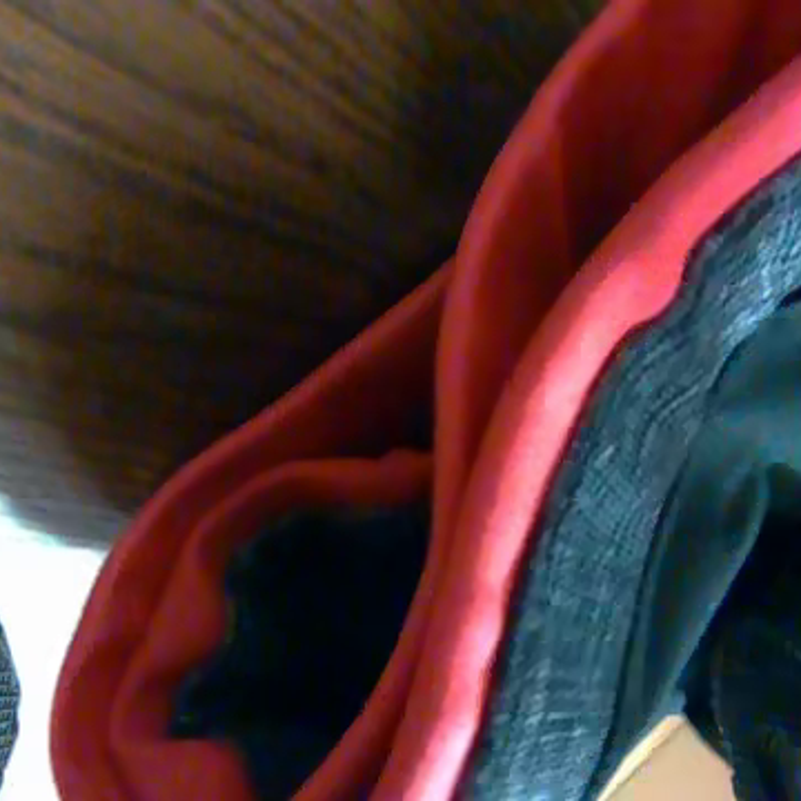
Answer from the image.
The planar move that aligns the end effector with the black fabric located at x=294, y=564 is 0.8cm left and 1.4cm up.
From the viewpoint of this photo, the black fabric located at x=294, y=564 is 9.1cm away.
